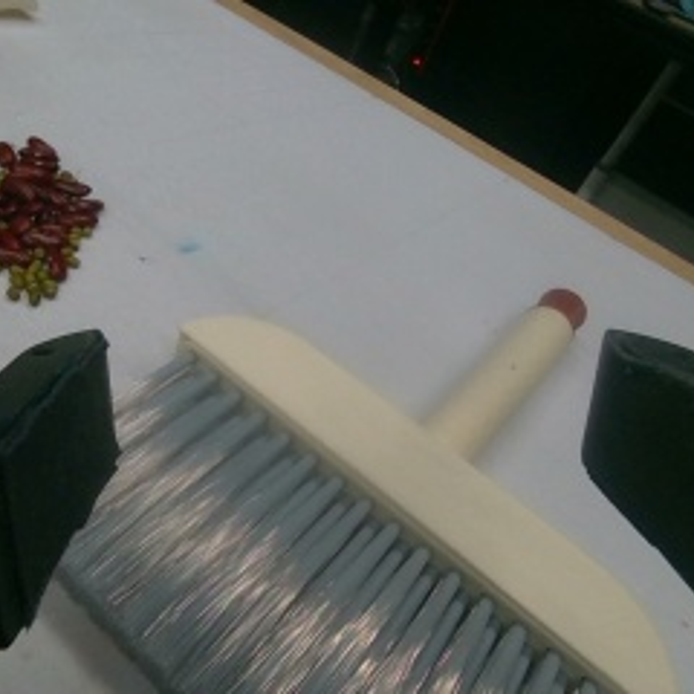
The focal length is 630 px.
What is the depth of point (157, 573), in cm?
14.3
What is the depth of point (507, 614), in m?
0.155
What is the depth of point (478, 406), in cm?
22.5
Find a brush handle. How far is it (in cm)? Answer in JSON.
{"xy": [493, 388], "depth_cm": 23.3}
